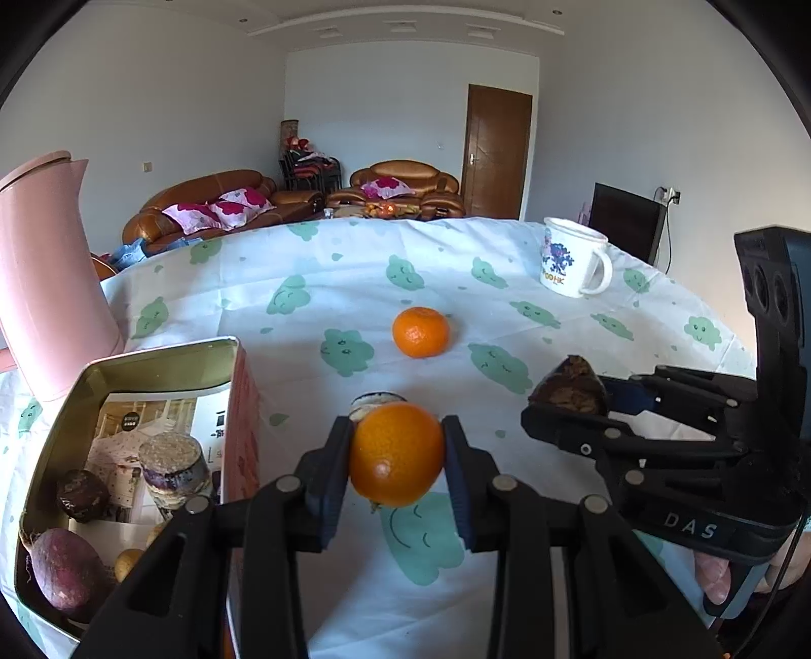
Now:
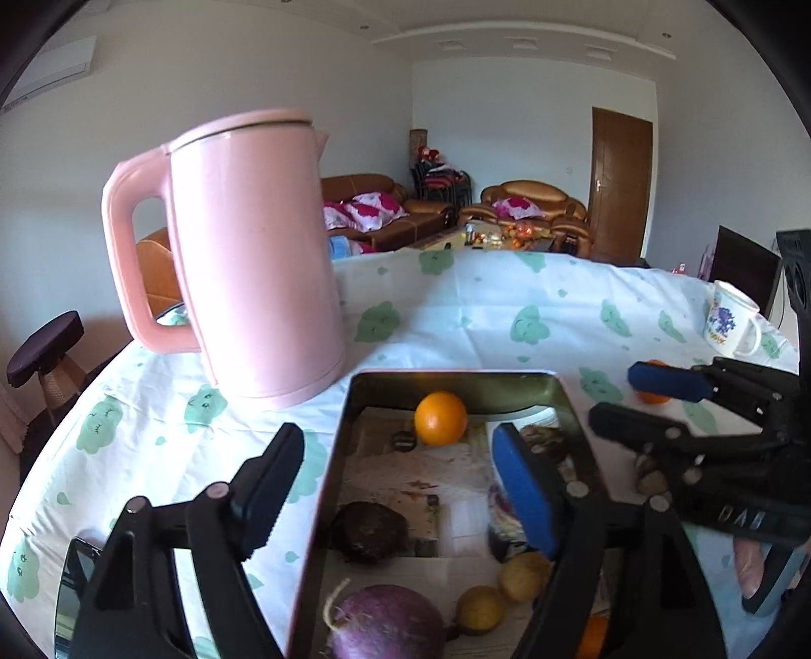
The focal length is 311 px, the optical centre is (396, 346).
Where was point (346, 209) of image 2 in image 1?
[211, 209]
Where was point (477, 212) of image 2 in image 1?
[344, 197]
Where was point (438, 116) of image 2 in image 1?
[311, 105]
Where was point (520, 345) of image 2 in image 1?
[272, 317]
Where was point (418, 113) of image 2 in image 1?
[290, 104]
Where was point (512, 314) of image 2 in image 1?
[274, 287]
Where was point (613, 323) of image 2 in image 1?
[402, 278]
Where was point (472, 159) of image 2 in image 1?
[345, 145]
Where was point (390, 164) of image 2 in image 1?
[261, 158]
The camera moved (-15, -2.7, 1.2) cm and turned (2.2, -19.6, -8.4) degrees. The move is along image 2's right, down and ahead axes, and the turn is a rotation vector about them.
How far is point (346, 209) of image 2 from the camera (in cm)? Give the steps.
Match in image 1: (211, 209)
Lens distortion: too large to triangulate
Estimated depth: about 243.8 cm
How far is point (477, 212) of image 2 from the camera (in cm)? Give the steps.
Match in image 1: (344, 197)
Lens distortion: too large to triangulate
Estimated depth: about 317.0 cm
